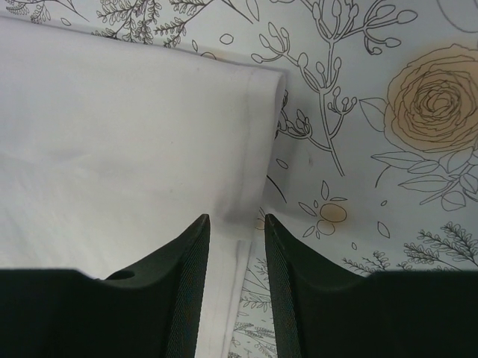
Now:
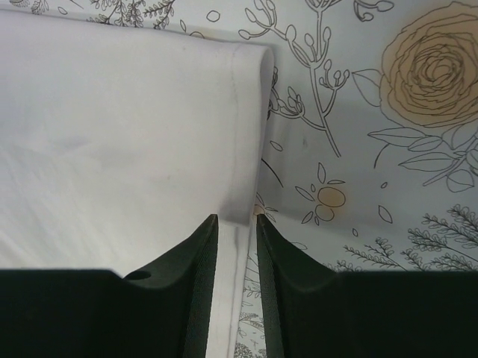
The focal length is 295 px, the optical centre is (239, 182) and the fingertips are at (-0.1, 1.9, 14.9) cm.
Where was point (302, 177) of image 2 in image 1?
[305, 193]
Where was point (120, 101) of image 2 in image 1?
[122, 113]
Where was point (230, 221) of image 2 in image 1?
[232, 233]
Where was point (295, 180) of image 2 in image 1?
[299, 196]
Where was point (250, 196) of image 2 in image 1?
[255, 209]
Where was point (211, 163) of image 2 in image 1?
[215, 178]
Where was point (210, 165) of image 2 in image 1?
[213, 179]
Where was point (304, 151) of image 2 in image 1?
[309, 170]
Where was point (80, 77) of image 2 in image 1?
[79, 88]
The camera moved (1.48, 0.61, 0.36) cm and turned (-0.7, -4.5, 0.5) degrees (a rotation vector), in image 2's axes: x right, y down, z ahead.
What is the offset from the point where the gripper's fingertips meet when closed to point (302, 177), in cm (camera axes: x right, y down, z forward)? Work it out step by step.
Match in image 1: (305, 193)
Lens distortion: small
Corrected for the turn = (305, 193) rotated by (0.7, 4.5, -0.5) degrees = (330, 189)
Shift in x = 330 - 302 = 28 px
Pixels from centre = 330 - 239 = 91 px
Depth = (focal length * move right - pixels from centre * move ahead) / shift = (295 * 1.48 - 91 * 0.36) / 28 = (436.6 - 32.76) / 28 = 403.84 / 28 = 14.4 cm
Right of the camera = (x - centre x) * depth / focal length = (302 - 239) * 14.4 / 295 = 3.1 cm
Down from the camera = (y - centre y) * depth / focal length = (177 - 182) * 14.4 / 295 = -0.2 cm
From the fingertips = (right, down, depth) - fingertips = (3.1, -0.2, 14.4) - (-0.1, 1.9, 14.9) = (3.2, -2.1, -0.5) cm
Between the fingers? maybe
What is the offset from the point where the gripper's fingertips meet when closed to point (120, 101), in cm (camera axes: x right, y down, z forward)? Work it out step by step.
Match in image 1: (122, 113)
Lens distortion: small
Corrected for the turn = (122, 113) rotated by (0.7, 4.5, -0.5) degrees = (147, 112)
Shift in x = 147 - 120 = 27 px
Pixels from centre = 147 - 239 = -92 px
Depth = (focal length * move right - pixels from centre * move ahead) / shift = (295 * 1.48 - (-92) * 0.36) / 27 = (436.6 - (-33.12)) / 27 = 469.72 / 27 = 17.4 cm
Right of the camera = (x - centre x) * depth / focal length = (120 - 239) * 17.4 / 295 = -7.0 cm
Down from the camera = (y - centre y) * depth / focal length = (101 - 182) * 17.4 / 295 = -4.8 cm
From the fingertips = (right, down, depth) - fingertips = (-7.0, -4.8, 17.4) - (-0.1, 1.9, 14.9) = (-6.9, -6.7, 2.5) cm
Between the fingers? no
